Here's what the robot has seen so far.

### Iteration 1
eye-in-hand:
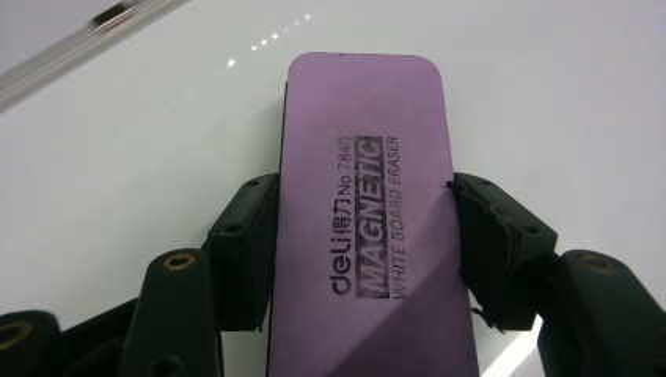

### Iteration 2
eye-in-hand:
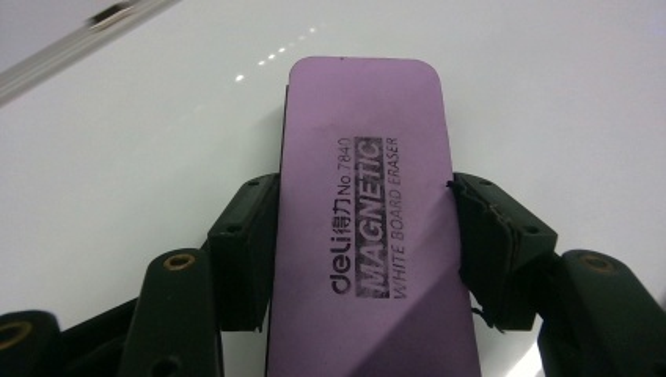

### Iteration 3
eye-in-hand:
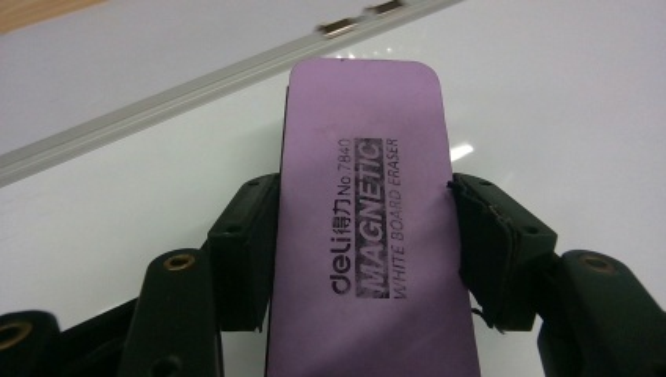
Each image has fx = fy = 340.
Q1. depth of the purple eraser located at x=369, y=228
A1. The distance between the lens and the purple eraser located at x=369, y=228 is 8.4 centimeters.

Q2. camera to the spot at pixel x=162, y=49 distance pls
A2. The scene depth at the spot at pixel x=162, y=49 is 20.4 centimeters.

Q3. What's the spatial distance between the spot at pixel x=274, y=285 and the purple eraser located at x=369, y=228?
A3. The purple eraser located at x=369, y=228 lies at a distance from the spot at pixel x=274, y=285 of about 2.6 centimeters.

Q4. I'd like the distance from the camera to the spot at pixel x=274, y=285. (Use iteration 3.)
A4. The distance from the camera to the spot at pixel x=274, y=285 is 7.8 centimeters.

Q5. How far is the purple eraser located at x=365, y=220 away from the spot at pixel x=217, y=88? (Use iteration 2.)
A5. The 3D distance between the purple eraser located at x=365, y=220 and the spot at pixel x=217, y=88 comes to 10.3 centimeters.

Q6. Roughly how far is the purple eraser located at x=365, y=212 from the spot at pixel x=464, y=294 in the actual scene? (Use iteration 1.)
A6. A string stretched from the purple eraser located at x=365, y=212 to the spot at pixel x=464, y=294 would measure 3.0 centimeters.

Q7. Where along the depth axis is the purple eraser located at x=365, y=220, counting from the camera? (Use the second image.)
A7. In camera coordinates, the purple eraser located at x=365, y=220 has a depth of 8.5 centimeters.

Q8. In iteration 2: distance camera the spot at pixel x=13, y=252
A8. From the lens, the spot at pixel x=13, y=252 is about 12.5 centimeters away.

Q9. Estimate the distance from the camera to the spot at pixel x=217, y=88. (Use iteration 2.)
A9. The spot at pixel x=217, y=88 is at a depth of 15.1 centimeters.

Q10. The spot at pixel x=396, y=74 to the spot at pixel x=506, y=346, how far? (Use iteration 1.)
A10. The distance from the spot at pixel x=396, y=74 to the spot at pixel x=506, y=346 is 9.1 centimeters.

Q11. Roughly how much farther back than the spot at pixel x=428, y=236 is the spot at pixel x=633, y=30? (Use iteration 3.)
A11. Seen from the camera, the spot at pixel x=633, y=30 lies further off than the spot at pixel x=428, y=236 by about 10.4 centimeters.

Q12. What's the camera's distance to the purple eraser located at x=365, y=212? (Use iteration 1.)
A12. The camera is separated from the purple eraser located at x=365, y=212 by 8.5 centimeters.

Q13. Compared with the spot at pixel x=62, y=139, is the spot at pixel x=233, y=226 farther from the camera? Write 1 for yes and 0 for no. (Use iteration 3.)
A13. 0

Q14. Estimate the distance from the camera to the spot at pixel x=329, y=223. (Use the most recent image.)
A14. Measured from the camera, the spot at pixel x=329, y=223 is 8.4 centimeters away.

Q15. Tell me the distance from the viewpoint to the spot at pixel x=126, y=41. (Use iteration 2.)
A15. From the look of it, the spot at pixel x=126, y=41 is 16.4 centimeters from the camera.

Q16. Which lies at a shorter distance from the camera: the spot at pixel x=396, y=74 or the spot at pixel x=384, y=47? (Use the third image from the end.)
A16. When the spot at pixel x=396, y=74 and the spot at pixel x=384, y=47 are compared by distance to the camera, the closer is the spot at pixel x=396, y=74.

